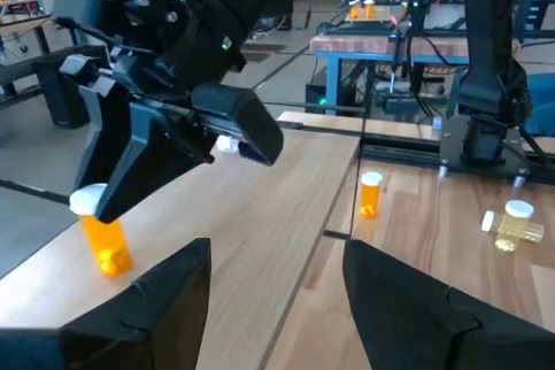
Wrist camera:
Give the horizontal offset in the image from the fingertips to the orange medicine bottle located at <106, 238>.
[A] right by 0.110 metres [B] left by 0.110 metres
[B]
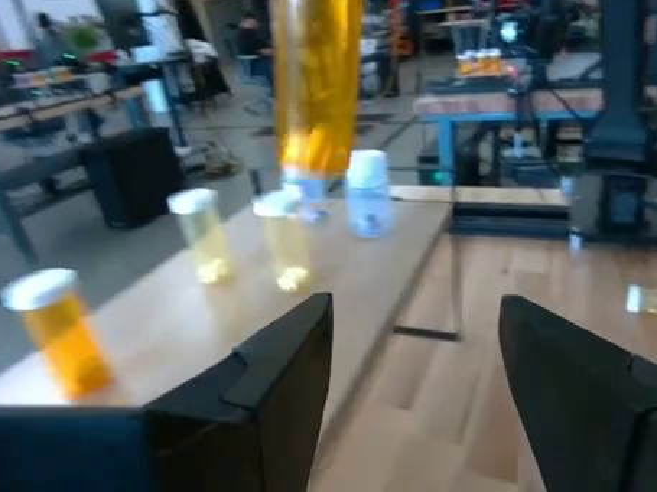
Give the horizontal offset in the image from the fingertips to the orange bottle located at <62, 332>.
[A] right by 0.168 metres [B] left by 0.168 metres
[B]
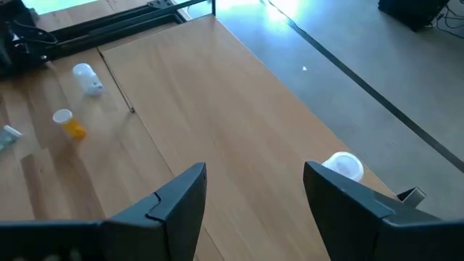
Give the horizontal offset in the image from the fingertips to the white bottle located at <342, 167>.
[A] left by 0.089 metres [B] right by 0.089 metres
[B]
